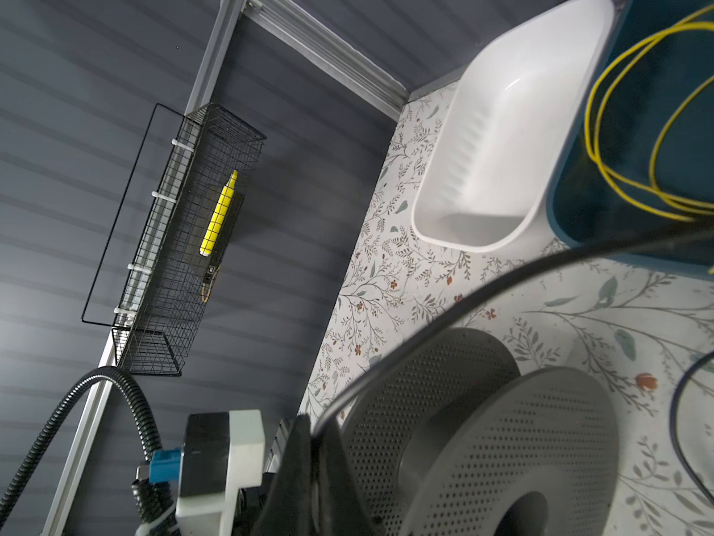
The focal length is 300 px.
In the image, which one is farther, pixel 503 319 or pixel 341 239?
pixel 341 239

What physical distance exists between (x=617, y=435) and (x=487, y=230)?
220 mm

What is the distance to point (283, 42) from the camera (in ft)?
1.82

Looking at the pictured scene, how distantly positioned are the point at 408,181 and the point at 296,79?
11.64 inches

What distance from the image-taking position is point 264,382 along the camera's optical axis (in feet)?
2.15

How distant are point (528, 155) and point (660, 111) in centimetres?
10.7

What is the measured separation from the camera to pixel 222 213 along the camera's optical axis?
16.06 inches

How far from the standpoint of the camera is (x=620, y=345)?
270 millimetres

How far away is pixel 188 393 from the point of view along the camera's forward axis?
576 mm

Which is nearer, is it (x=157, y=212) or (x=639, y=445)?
(x=639, y=445)

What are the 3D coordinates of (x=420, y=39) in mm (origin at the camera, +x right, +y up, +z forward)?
(106, 370, 532)

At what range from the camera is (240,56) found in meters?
0.52

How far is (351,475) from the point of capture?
0.07m

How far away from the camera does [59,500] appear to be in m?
0.47

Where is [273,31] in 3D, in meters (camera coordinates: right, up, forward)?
(-0.158, 0.417, 0.539)

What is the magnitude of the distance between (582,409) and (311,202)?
537mm

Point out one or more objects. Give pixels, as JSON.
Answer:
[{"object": "thin black cable", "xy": [466, 307]}, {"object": "yellow cable", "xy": [589, 121]}]

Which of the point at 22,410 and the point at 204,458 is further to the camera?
the point at 22,410
